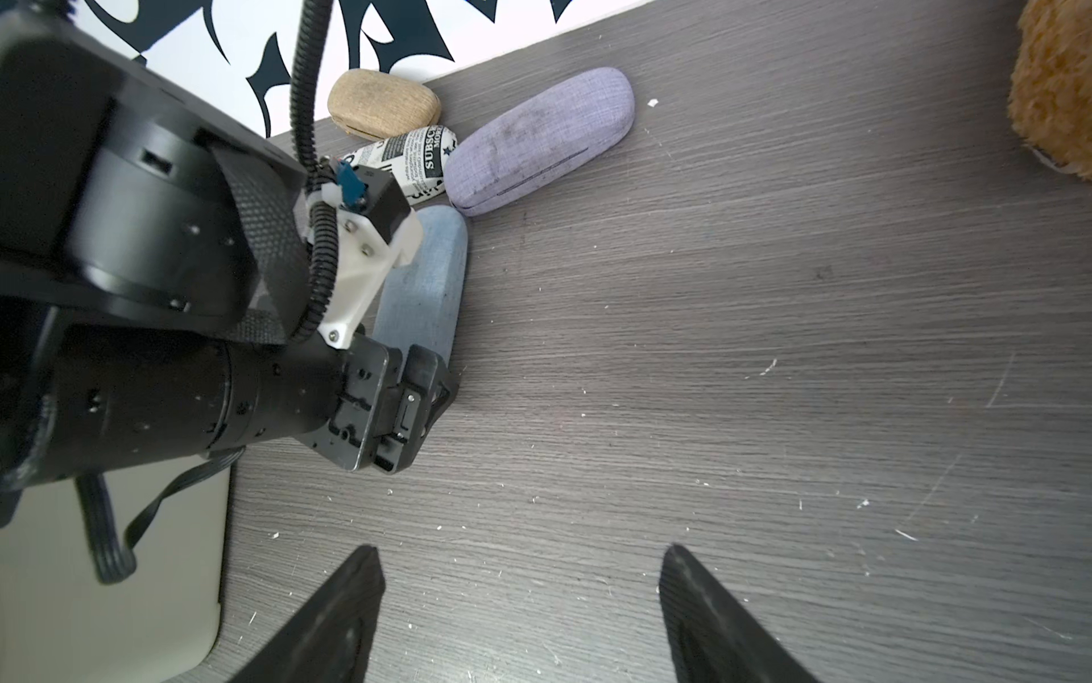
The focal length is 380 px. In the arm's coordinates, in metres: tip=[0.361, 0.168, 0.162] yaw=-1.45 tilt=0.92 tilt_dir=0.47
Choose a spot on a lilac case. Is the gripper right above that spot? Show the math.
Lilac case: pixel (574, 119)
Going straight down, the gripper lands at: (633, 534)
Gap right in the picture ~ -0.009 m
Gap up in the picture ~ 0.263 m
Picture right, in the arm's axes = (cos(yaw), sin(yaw)) = (cos(-1.45), sin(-1.45)) = (0.121, -0.993)
Picture up, in the arm's axes = (-sin(yaw), cos(yaw)) = (0.993, 0.121)
Move = gap right * picture right + gap up * picture up = -0.009 * (0.121, -0.993) + 0.263 * (0.993, 0.121) = (0.260, 0.041) m
Goal = tip + move = (0.361, 0.168) + (0.260, 0.041) = (0.621, 0.209) m
Length of the move = sqrt(0.260**2 + 0.041**2) = 0.263 m
Lined up (within 0.02 m)? 0.263 >= 0.02, so no
